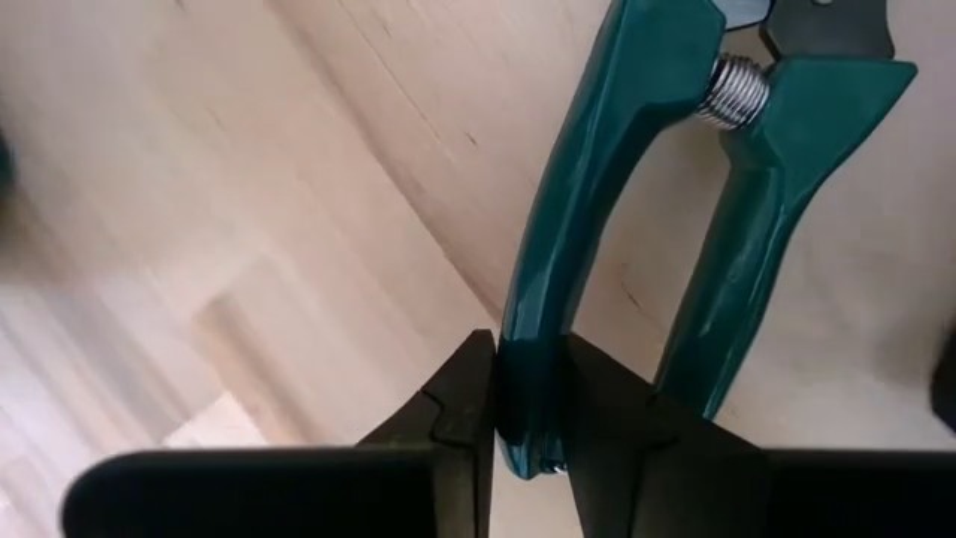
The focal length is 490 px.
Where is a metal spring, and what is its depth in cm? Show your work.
Location: (738, 91)
Edges: (723, 129), (750, 60)
Span in the image = √((750 − 723)² + (129 − 60)²) = 74 px
True span ≈ 1.2 cm
Distance from the camera = focal length × true span ÷ span in the image = 490 × 1.2 ÷ 74 = 7.9 cm
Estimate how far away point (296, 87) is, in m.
0.130
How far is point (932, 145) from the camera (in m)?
0.098
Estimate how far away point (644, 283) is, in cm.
11.9
